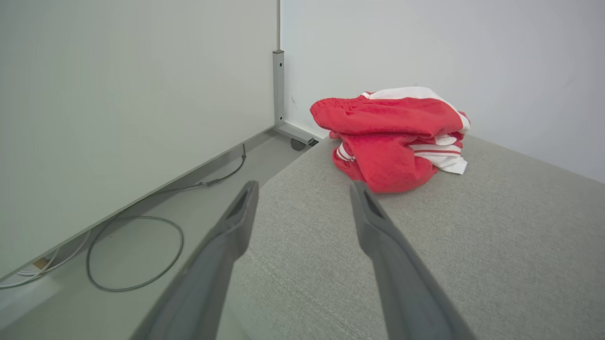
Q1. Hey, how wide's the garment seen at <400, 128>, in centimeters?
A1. About 19 cm.

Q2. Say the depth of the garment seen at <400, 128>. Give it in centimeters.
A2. 28 cm or so.

